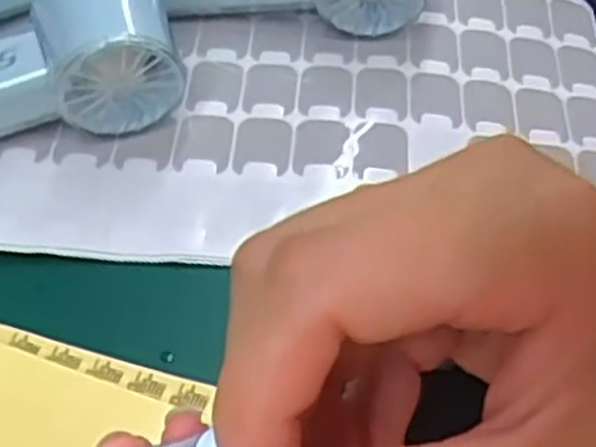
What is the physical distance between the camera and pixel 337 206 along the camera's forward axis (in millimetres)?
158

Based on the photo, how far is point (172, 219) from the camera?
36.5 centimetres

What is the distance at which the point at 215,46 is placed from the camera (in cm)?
42.8

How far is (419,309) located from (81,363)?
0.221 metres

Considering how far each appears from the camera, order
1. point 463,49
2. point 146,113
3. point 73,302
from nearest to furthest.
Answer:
point 73,302, point 146,113, point 463,49

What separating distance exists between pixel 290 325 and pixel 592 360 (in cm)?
5.2

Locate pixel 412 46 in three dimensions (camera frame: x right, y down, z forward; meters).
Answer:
(0.057, -0.089, 0.431)

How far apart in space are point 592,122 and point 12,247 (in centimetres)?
27.0

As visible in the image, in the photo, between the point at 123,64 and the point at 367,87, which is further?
the point at 367,87

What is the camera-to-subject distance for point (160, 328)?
338 mm

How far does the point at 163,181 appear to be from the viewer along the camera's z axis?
378 mm

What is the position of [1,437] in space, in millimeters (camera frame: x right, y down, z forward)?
(-99, 72, 306)

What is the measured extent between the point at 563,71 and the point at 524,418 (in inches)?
12.39

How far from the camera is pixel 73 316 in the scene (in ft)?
1.119

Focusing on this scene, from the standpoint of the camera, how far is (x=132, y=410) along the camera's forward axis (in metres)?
0.310

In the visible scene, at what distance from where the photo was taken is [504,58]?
0.432m

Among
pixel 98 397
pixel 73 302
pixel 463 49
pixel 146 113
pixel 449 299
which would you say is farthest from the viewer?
pixel 463 49

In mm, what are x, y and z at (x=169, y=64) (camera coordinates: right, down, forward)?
(-54, -68, 371)

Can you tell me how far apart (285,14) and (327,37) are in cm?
2.6

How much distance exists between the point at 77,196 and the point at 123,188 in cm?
1.9

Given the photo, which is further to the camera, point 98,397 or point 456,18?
point 456,18

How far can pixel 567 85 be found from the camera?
1.400 ft

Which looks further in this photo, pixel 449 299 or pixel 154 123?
pixel 154 123
